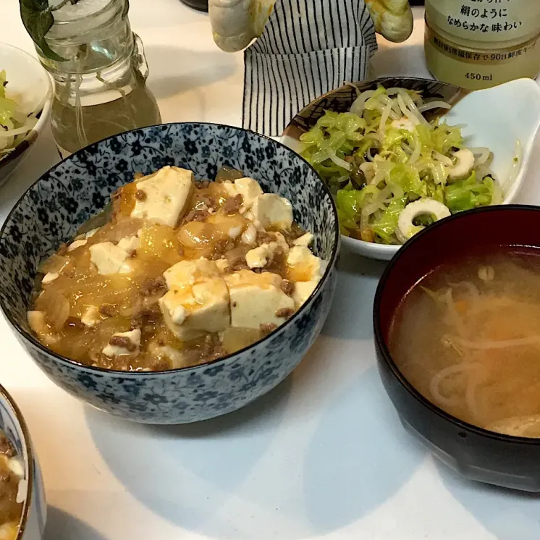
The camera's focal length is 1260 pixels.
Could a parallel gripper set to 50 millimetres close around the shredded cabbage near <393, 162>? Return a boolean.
false

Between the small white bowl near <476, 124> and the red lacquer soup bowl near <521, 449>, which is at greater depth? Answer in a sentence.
Of the pair the small white bowl near <476, 124> and the red lacquer soup bowl near <521, 449>, the one farther out is the small white bowl.

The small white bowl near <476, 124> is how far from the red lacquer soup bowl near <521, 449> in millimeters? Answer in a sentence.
Taking depth into account, the red lacquer soup bowl near <521, 449> and the small white bowl near <476, 124> are 204 millimetres apart.

